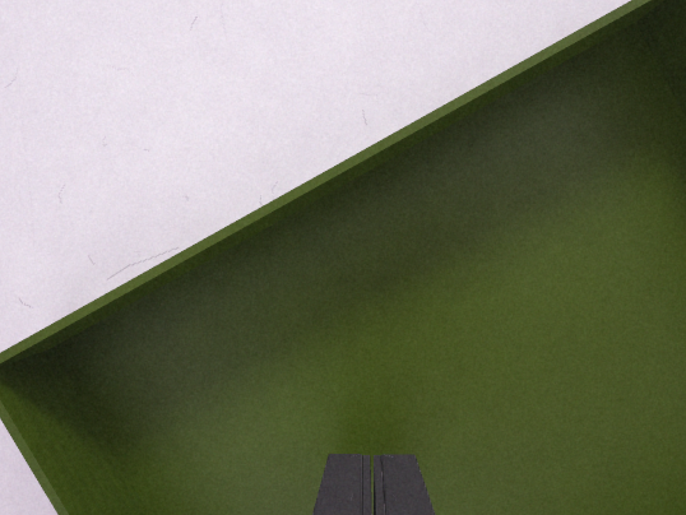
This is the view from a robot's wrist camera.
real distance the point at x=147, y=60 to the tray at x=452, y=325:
11 centimetres.
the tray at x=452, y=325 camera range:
12 centimetres.
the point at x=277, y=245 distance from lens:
12 centimetres.
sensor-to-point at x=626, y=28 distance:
11 centimetres.
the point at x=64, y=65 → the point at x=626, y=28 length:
15 centimetres.
